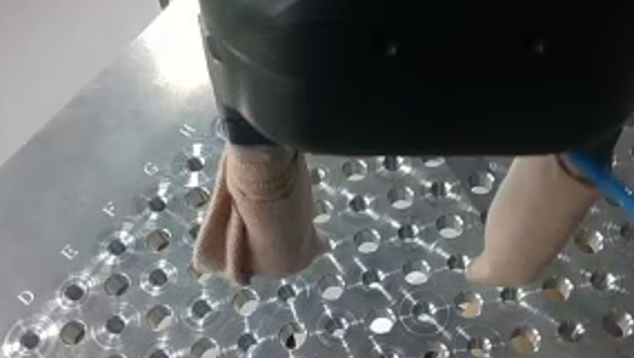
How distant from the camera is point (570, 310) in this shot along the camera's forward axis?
203 mm

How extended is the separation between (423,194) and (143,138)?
0.108 meters

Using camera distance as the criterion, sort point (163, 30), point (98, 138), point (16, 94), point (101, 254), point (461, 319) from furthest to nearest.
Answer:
1. point (16, 94)
2. point (163, 30)
3. point (98, 138)
4. point (101, 254)
5. point (461, 319)

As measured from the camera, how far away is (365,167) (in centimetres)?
24.0

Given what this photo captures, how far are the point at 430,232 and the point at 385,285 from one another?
0.024 m

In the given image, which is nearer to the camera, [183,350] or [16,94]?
[183,350]

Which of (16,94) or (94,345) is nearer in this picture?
(94,345)

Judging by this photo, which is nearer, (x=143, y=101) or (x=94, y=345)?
(x=94, y=345)

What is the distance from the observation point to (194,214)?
241 millimetres

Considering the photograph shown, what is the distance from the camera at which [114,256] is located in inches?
9.34

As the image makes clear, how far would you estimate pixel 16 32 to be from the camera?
1.285 m

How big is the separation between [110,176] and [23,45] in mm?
1131

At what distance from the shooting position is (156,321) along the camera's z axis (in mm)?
223

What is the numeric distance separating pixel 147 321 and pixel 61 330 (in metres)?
0.029

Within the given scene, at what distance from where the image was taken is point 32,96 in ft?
3.960

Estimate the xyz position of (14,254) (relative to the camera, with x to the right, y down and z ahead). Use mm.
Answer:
(-105, 27, 244)

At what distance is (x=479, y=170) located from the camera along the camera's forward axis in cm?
23.2

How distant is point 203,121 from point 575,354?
0.156 m

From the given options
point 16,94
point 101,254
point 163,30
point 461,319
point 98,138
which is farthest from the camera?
point 16,94

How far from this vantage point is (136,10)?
126.4cm

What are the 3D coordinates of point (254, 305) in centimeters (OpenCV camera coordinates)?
(-2.0, 4.1, 22.0)

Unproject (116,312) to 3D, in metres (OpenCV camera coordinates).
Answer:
(-0.066, 0.044, 0.227)

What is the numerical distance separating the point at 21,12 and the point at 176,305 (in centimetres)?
123.9
